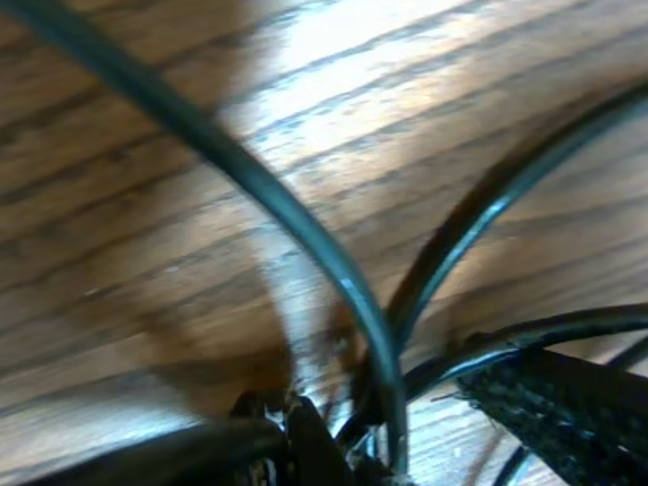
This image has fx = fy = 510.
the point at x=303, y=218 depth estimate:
0.078 m
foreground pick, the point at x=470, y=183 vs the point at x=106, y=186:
The point at x=106, y=186
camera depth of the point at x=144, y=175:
0.066 m
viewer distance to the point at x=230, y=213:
0.073 m
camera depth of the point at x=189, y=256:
0.074 m
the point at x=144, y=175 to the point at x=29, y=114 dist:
0.015 m
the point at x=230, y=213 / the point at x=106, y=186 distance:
0.018 m
